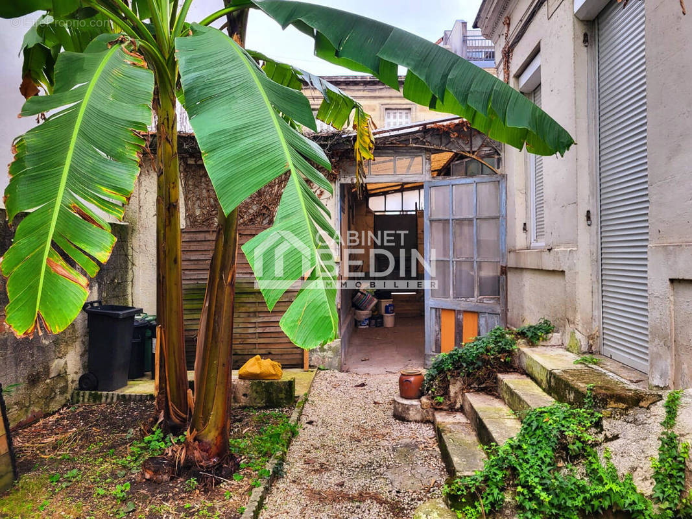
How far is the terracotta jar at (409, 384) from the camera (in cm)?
485.9
